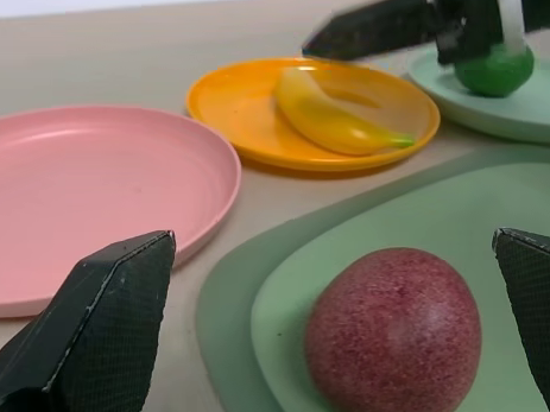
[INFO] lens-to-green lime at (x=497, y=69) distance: 15 inches
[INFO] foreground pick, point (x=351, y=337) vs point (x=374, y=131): point (x=351, y=337)
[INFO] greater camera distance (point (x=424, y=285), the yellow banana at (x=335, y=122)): the yellow banana at (x=335, y=122)
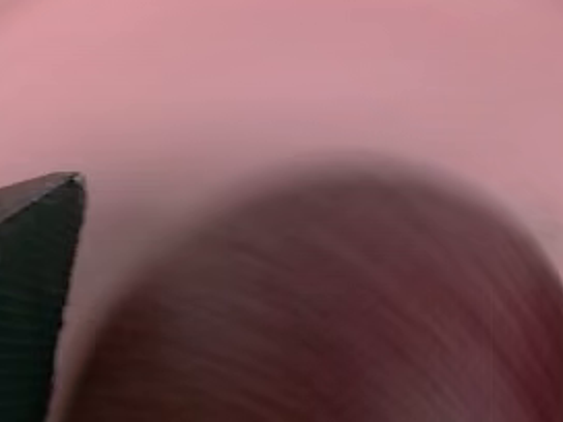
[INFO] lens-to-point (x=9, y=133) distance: 6 inches
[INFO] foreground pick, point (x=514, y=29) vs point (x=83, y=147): point (x=83, y=147)
